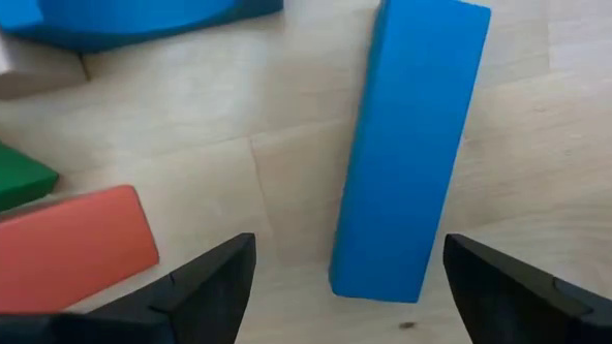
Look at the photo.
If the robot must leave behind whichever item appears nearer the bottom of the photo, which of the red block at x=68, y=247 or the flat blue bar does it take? the flat blue bar
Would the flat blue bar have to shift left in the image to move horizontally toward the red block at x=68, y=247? yes
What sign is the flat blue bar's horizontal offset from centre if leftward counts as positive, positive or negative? negative
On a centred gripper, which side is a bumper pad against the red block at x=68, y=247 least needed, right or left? right
